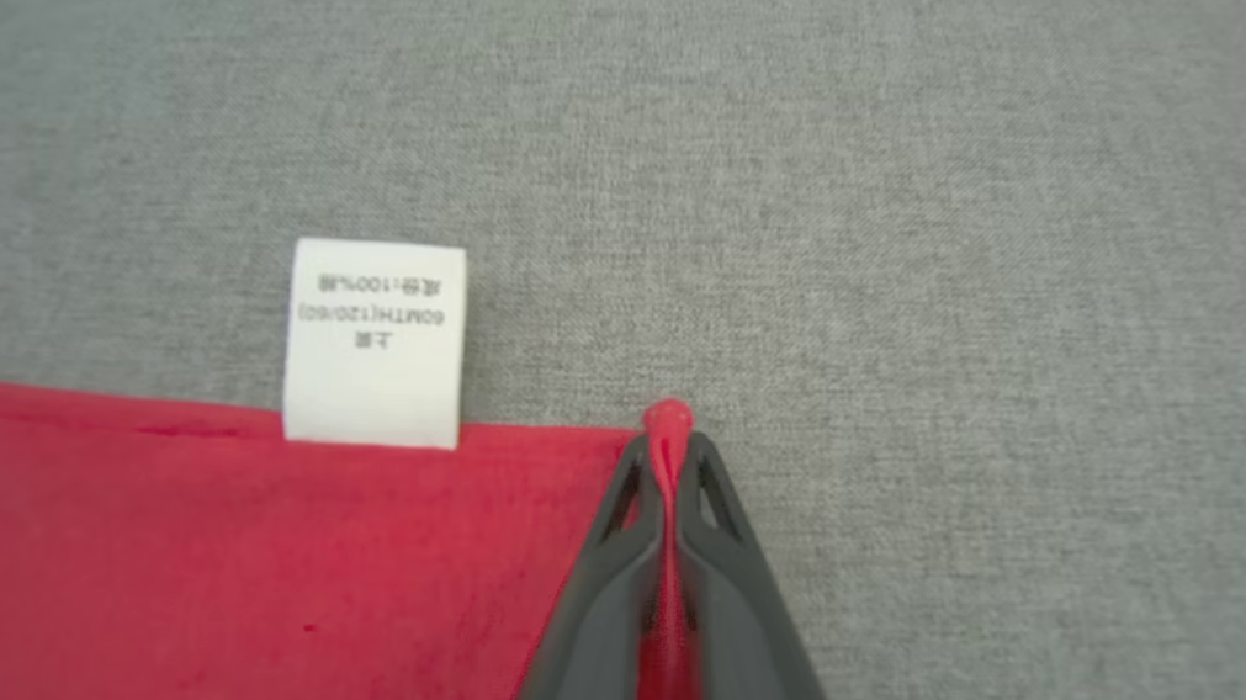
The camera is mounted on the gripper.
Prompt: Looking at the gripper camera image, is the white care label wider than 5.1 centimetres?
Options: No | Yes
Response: No

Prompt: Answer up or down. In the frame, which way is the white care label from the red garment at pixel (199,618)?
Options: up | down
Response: up

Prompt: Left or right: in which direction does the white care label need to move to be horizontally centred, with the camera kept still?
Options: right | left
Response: right

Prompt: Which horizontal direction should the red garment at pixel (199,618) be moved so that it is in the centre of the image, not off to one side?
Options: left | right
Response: right

